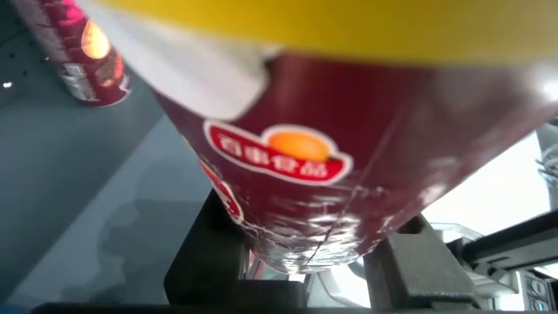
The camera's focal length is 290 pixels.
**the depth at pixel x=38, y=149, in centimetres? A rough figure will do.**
28 centimetres.

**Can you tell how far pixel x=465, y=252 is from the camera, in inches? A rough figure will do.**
10 inches.

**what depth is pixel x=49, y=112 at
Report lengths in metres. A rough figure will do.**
0.30 metres.

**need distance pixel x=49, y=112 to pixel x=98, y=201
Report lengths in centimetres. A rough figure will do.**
12 centimetres.

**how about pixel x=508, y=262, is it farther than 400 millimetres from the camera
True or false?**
False.

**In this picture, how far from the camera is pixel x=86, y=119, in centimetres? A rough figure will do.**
30 centimetres.

